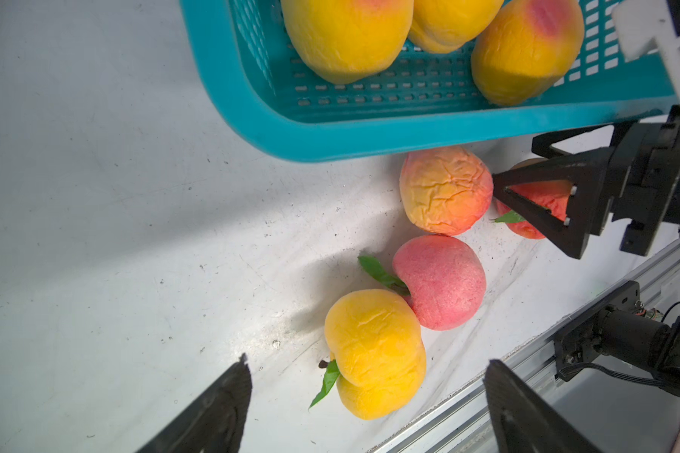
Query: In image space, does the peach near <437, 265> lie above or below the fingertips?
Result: above
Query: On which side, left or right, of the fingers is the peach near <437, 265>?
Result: right
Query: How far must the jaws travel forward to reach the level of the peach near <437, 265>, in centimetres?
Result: around 9 cm
